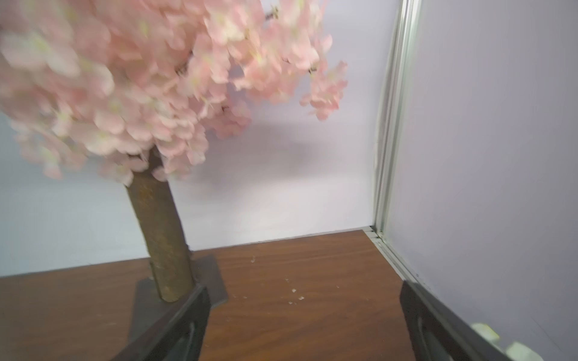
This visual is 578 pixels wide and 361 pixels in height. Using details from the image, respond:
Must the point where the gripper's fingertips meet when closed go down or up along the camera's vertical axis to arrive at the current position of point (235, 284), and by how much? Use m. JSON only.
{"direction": "down", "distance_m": 0.135}

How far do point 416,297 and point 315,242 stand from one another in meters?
0.436

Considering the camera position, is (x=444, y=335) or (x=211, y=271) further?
(x=211, y=271)

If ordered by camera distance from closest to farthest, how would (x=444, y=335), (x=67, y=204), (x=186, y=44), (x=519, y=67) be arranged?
(x=444, y=335)
(x=186, y=44)
(x=519, y=67)
(x=67, y=204)

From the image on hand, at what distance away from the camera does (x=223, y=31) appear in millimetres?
180

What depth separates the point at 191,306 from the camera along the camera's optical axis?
0.083 m

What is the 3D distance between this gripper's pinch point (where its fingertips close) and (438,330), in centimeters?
5.5

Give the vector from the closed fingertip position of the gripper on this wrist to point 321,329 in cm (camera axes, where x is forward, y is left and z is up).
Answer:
(21.4, -3.9, -16.1)

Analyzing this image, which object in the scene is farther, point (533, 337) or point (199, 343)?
point (533, 337)

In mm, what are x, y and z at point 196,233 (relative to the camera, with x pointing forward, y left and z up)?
(505, 248, -122)

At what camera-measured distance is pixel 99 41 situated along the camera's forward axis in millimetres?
157

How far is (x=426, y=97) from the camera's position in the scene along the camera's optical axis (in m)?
0.427

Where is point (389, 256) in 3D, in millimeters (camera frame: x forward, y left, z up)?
(465, -214, -161)

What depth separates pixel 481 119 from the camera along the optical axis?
0.327 m

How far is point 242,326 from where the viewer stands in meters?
0.319

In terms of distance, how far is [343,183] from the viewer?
0.565 m

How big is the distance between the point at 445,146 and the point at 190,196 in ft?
1.823

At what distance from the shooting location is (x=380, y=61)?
1.600ft

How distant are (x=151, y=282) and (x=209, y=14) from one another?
43.6 cm

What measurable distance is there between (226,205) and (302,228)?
214mm

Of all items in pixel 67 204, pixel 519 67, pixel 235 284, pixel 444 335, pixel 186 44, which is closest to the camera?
pixel 444 335

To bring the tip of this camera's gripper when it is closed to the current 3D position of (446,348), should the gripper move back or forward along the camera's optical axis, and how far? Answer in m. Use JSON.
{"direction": "back", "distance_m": 0.030}

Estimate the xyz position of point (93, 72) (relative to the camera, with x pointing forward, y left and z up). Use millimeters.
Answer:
(163, 164, 83)

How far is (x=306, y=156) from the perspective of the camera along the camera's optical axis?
0.520 meters

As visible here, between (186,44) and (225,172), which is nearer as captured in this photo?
(186,44)

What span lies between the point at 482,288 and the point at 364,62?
1.568 ft
